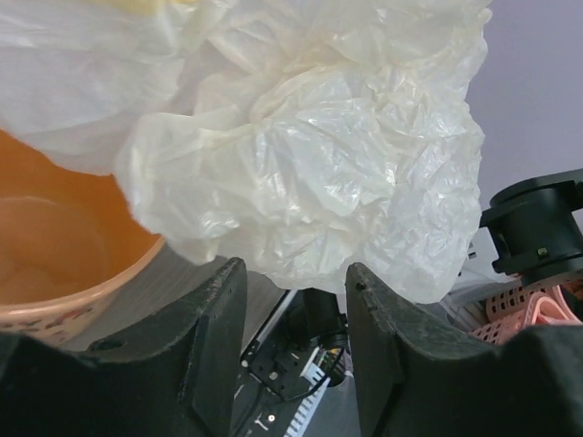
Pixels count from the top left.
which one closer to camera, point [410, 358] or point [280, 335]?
Of point [410, 358] and point [280, 335], nearest the camera position is point [410, 358].
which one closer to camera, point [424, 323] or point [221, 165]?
Of point [424, 323] and point [221, 165], nearest the camera position is point [424, 323].
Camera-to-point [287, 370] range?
The camera sees point [287, 370] at a depth of 590 mm.
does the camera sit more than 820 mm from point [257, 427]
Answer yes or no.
no
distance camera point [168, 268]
The range from the camera to point [168, 268] is 578 mm.
